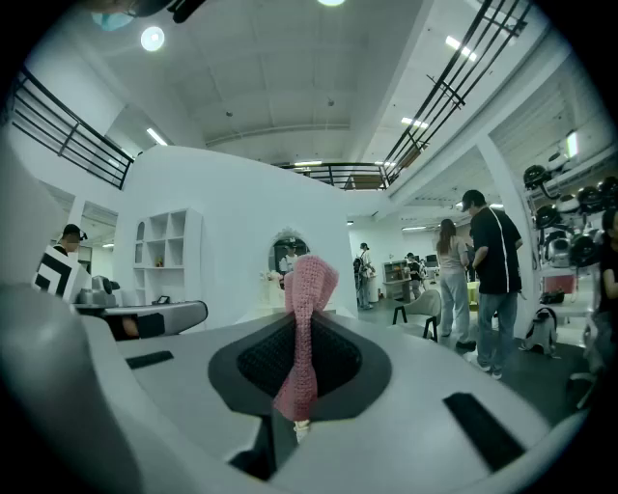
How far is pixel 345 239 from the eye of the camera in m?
1.501

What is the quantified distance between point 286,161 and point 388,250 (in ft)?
16.789

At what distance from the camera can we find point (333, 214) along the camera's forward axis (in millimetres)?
1549

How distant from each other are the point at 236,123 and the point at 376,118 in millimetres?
4215

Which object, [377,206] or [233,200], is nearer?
[233,200]

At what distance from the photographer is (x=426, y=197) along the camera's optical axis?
3192 mm

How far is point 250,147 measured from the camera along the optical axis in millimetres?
4652

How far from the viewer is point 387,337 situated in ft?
0.201

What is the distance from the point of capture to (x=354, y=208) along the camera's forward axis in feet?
11.474

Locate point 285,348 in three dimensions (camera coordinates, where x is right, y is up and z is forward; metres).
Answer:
(-0.015, -0.073, 0.083)

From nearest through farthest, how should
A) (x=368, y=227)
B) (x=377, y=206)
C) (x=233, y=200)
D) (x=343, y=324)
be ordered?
1. (x=343, y=324)
2. (x=233, y=200)
3. (x=377, y=206)
4. (x=368, y=227)

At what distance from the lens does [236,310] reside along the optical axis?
4.336ft

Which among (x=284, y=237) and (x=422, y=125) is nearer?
(x=284, y=237)

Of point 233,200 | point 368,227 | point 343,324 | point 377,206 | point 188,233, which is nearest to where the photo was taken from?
point 343,324

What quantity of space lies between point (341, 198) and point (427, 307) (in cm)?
150.6

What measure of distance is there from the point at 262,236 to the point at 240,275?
455mm

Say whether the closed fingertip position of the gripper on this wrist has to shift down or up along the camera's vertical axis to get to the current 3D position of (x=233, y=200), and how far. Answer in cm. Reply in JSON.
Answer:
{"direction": "up", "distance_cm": 50.0}

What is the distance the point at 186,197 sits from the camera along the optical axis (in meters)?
1.514

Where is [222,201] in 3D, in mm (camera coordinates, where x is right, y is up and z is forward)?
(-990, 443, 1529)

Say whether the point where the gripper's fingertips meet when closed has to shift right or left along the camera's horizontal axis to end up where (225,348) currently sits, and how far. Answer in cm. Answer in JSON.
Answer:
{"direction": "left", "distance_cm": 3.0}

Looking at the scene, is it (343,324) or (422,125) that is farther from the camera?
(422,125)

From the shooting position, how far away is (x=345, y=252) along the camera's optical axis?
4.825 ft

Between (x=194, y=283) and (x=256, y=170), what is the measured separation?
56.98 inches

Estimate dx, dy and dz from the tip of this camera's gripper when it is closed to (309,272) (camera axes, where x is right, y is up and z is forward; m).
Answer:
(0.008, 0.028, 0.001)

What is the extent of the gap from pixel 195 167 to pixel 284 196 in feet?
4.576

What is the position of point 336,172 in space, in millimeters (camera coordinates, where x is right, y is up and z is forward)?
(723, 1682, 3428)

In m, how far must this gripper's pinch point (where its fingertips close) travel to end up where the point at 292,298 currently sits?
0.009
